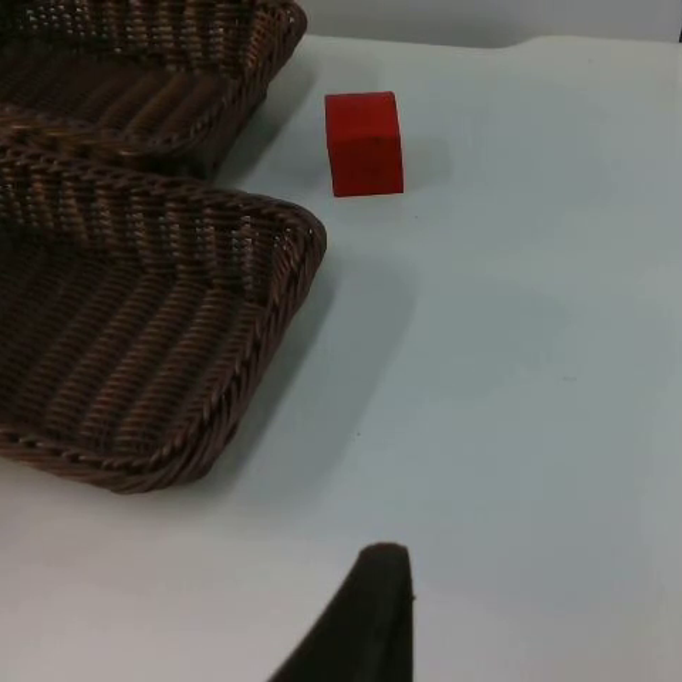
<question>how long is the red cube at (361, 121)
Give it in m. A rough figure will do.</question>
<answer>0.07 m</answer>
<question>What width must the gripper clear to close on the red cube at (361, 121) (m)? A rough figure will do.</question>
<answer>0.05 m</answer>
